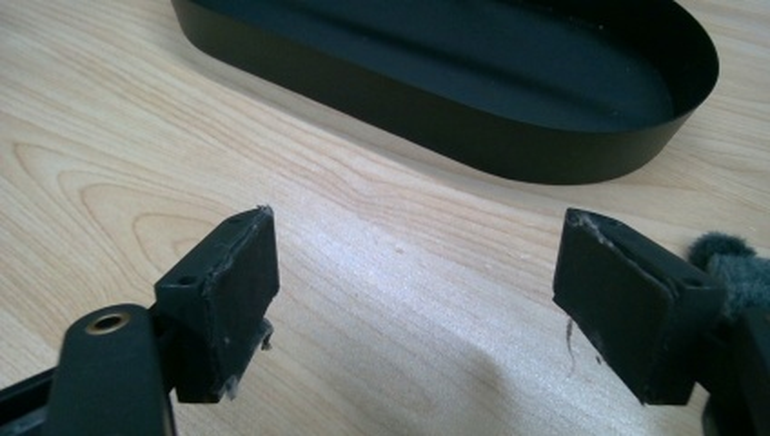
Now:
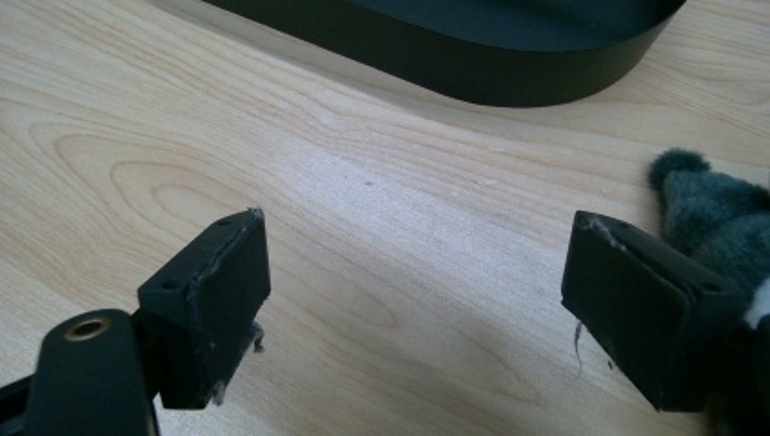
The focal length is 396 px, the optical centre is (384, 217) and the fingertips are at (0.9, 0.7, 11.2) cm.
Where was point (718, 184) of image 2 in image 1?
[768, 269]
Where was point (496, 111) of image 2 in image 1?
[527, 187]
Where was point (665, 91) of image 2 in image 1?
[692, 178]
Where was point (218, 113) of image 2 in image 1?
[250, 172]
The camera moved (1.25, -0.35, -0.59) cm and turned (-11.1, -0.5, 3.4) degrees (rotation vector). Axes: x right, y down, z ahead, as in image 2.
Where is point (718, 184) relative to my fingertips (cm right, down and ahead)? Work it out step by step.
Match in image 1: (768, 269)
Lens distortion: small
With the camera's turn undone = (768, 269) rotated by (11.1, 0.5, -3.4) degrees = (774, 169)
Parallax in x = 774 - 718 = 56 px
Pixels from centre = 774 - 384 = 390 px
Depth = (focal length × move right - pixels from centre × move ahead) / parallax = (396 × 1.25 - 390 × (-0.59)) / 56 = (495 - (-230.1)) / 56 = 725.1 / 56 = 12.9 cm
Right of the camera = (x - centre x) × depth / focal length = (718 - 384) × 12.9 / 396 = 10.9 cm
Down from the camera = (y - centre y) × depth / focal length = (184 - 217) × 12.9 / 396 = -1.1 cm
Offset = (right, down, depth) - fingertips = (10.9, -1.1, 12.9) - (0.9, 0.7, 11.2) = (10.0, -1.8, 1.7) cm
If I closed now, would that point be between the fingertips? no
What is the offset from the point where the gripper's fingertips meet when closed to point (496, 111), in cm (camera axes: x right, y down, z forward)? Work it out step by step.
Match in image 1: (527, 187)
Lens distortion: small
With the camera's turn undone = (527, 187) rotated by (11.1, 0.5, -3.4) degrees = (532, 98)
Parallax in x = 532 - 496 = 36 px
Pixels from centre = 532 - 384 = 148 px
Depth = (focal length × move right - pixels from centre × move ahead) / parallax = (396 × 1.25 - 148 × (-0.59)) / 36 = (495 - (-87.32)) / 36 = 582.32 / 36 = 16.2 cm
Right of the camera = (x - centre x) × depth / focal length = (496 - 384) × 16.2 / 396 = 4.6 cm
Down from the camera = (y - centre y) × depth / focal length = (111 - 217) × 16.2 / 396 = -4.3 cm
Offset = (right, down, depth) - fingertips = (4.6, -4.3, 16.2) - (0.9, 0.7, 11.2) = (3.7, -5.0, 5.0) cm
If I closed now, would that point be between the fingertips? no
